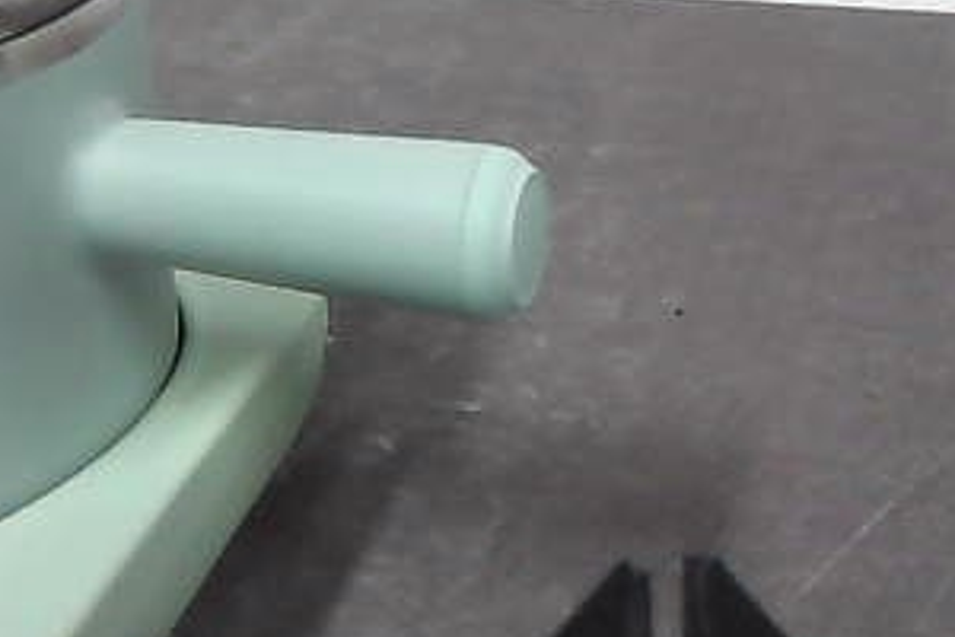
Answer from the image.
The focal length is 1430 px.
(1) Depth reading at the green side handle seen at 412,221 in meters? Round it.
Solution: 0.25 m
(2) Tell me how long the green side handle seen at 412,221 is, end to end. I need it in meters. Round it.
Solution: 0.09 m
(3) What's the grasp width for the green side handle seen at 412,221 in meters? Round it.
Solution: 0.03 m
